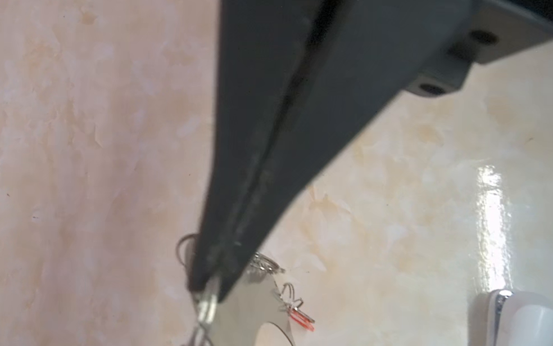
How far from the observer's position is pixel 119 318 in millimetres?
328

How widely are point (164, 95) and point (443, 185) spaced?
26.7cm

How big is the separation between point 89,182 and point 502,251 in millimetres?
369

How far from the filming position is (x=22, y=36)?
1.418 feet

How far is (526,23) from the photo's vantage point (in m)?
0.098

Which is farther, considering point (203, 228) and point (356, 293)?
point (356, 293)

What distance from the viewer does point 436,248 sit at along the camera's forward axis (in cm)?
32.1

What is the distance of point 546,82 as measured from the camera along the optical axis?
34.9 centimetres

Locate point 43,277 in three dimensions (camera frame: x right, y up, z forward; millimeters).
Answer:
(-242, -100, 346)

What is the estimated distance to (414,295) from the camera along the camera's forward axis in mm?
312

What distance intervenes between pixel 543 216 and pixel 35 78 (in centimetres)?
50.5

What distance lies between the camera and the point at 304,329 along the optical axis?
0.312 meters

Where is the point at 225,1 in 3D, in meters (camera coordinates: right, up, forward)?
(-0.010, 0.028, 0.071)

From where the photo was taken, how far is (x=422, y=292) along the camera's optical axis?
0.312m

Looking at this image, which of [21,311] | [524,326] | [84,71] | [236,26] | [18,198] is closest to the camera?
[236,26]

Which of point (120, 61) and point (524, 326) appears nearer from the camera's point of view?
point (524, 326)

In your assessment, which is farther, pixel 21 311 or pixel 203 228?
pixel 21 311

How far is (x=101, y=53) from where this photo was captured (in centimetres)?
41.0

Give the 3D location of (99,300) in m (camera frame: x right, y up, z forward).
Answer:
(-0.174, -0.116, 0.334)

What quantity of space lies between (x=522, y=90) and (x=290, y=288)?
23.4cm

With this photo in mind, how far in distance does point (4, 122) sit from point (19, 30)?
11.3 centimetres

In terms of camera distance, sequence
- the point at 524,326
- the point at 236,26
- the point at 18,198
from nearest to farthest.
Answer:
the point at 236,26 → the point at 524,326 → the point at 18,198
